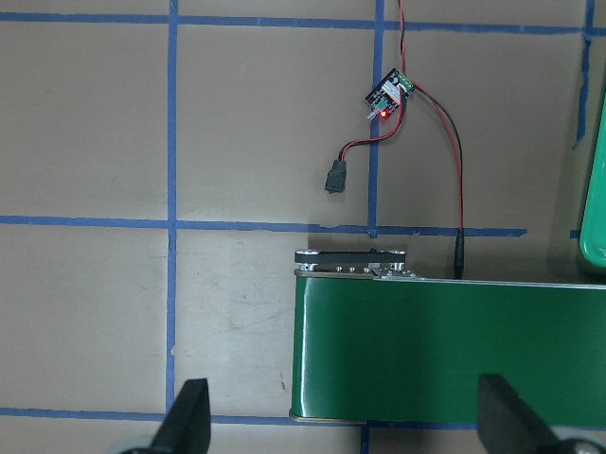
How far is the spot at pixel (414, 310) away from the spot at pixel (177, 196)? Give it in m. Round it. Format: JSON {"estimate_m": 0.30}
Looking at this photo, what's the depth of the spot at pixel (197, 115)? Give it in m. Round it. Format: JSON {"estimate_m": 0.52}
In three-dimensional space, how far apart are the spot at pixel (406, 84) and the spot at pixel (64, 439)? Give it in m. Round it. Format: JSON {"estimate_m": 0.60}
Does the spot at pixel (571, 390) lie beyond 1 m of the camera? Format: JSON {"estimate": false}
